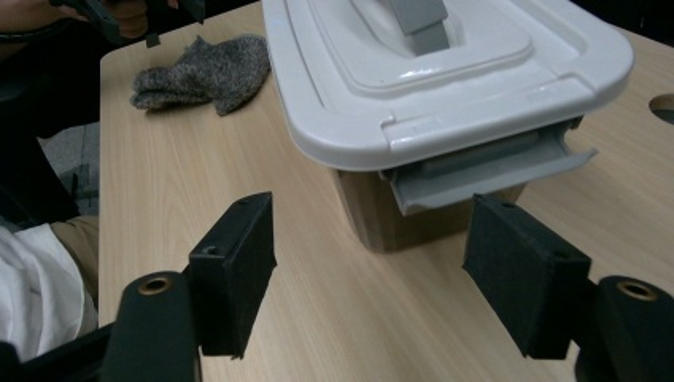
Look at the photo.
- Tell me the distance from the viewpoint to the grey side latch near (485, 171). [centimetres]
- 16.9 cm
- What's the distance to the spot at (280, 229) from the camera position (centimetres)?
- 28.7 cm
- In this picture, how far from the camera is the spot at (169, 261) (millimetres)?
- 283 mm
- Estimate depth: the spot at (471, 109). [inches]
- 5.9 in
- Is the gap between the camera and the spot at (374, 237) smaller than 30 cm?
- yes
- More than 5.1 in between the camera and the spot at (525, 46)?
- yes
